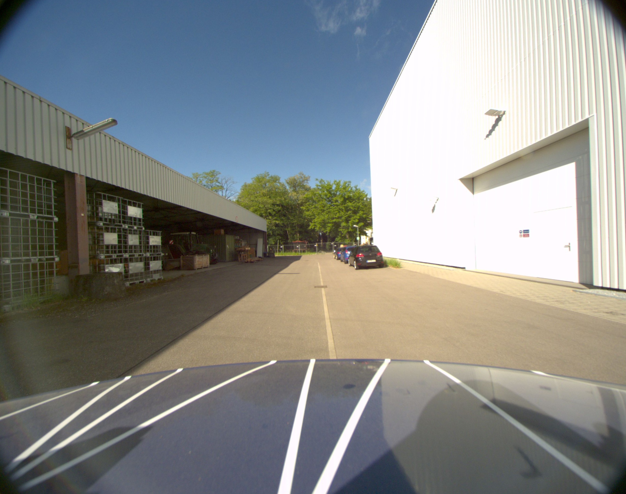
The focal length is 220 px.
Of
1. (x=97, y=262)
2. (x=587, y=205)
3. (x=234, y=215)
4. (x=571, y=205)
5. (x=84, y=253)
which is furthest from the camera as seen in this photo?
(x=234, y=215)

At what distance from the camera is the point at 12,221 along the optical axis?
225 inches

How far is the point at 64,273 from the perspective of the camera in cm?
685

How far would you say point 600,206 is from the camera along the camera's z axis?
535cm

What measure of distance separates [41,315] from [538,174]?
1520cm

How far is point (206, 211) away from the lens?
1498 centimetres

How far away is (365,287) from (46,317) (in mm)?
9193

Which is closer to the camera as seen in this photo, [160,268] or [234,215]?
[160,268]

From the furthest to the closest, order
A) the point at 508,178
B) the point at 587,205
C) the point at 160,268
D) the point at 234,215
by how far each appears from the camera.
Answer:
the point at 234,215, the point at 160,268, the point at 508,178, the point at 587,205

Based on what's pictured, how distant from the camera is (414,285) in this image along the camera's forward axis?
27.3 feet

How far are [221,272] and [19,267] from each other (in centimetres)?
909

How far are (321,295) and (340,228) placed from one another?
40.5 metres

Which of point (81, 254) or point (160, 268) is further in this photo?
point (160, 268)

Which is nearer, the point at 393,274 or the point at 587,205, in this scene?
the point at 587,205

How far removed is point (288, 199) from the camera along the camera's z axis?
43.3 m

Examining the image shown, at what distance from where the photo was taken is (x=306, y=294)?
8.07 meters

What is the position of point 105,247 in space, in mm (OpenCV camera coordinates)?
(-7263, 10, 7779)

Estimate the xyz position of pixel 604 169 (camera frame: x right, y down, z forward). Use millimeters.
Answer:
(6942, -1851, 5263)

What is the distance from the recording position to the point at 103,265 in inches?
335

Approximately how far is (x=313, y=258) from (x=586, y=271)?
2520 centimetres

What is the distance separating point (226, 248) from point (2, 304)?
16.6 meters

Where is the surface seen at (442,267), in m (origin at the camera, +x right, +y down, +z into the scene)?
(7.35, 1.17, 12.50)

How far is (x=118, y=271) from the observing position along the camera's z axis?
8238 millimetres
